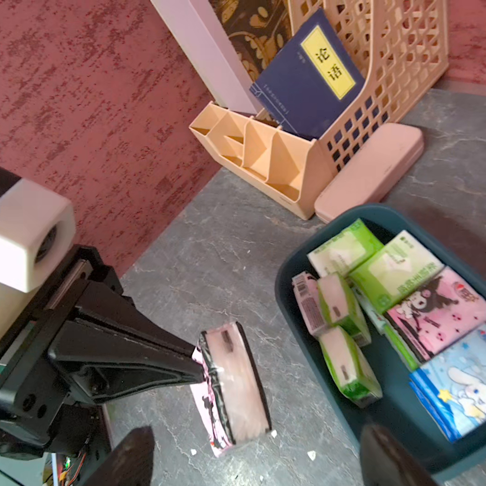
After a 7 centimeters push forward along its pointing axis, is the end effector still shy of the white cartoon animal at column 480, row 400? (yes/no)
Yes.
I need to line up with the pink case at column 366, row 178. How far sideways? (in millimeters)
Right: 152 millimeters.
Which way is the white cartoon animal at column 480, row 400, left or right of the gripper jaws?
Right.
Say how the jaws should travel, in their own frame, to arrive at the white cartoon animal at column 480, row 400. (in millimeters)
Right: 168 millimeters, then down: 96 millimeters, then forward: 104 millimeters.
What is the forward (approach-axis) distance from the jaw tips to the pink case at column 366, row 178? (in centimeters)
36.7 centimeters.
